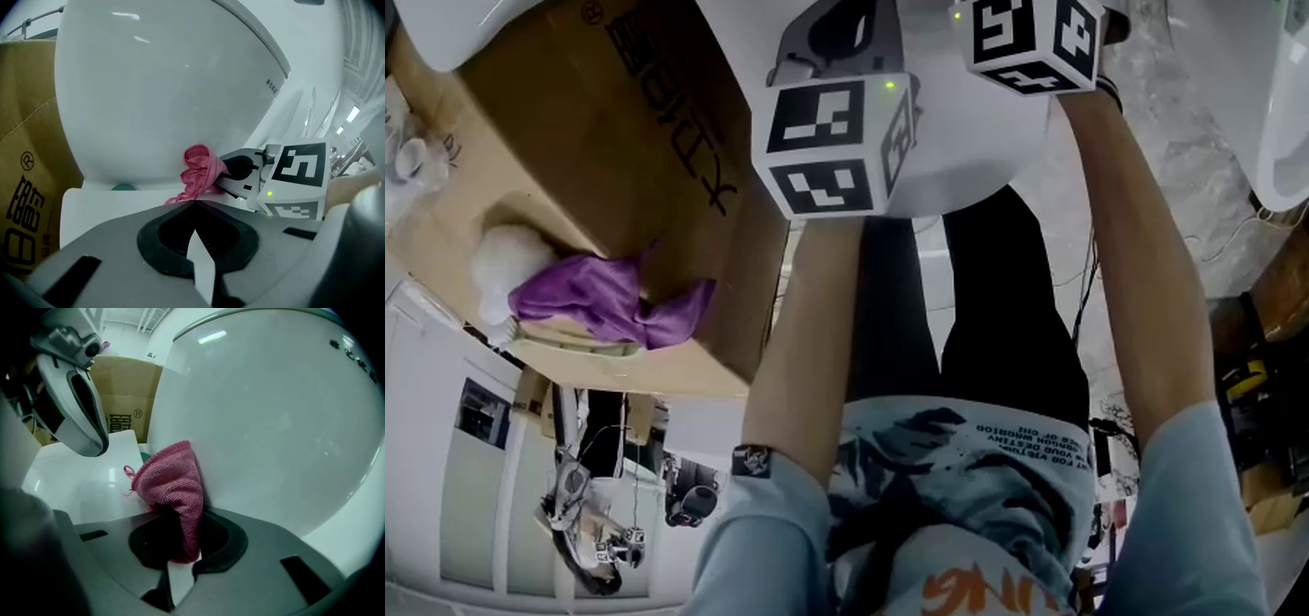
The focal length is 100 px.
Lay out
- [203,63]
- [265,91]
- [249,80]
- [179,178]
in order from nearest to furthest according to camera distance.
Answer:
[203,63], [249,80], [265,91], [179,178]

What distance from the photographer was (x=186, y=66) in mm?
87

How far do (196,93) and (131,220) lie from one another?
14.5 centimetres

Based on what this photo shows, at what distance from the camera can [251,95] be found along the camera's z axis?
0.134 meters

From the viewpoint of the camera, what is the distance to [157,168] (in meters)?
0.191

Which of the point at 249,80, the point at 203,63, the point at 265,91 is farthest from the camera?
the point at 265,91

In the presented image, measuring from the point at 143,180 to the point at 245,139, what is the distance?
0.807ft

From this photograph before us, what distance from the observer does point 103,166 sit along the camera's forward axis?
0.469 ft

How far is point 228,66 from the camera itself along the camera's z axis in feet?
0.312

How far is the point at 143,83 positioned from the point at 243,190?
0.187 meters

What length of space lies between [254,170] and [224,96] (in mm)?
121

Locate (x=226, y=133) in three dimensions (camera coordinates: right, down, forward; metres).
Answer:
(0.062, -0.038, 0.179)

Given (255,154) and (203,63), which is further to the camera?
(255,154)

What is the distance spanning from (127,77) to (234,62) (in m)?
0.124

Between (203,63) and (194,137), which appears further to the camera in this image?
(194,137)

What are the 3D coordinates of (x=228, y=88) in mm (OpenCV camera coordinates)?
(49, -89, 117)

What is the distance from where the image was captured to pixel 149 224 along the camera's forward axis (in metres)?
0.060

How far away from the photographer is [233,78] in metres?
0.108

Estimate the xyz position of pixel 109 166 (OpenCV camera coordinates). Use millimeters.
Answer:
(-146, 23, 149)

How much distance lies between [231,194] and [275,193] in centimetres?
7.9

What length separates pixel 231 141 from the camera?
0.202m

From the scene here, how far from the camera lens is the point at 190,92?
0.110 meters
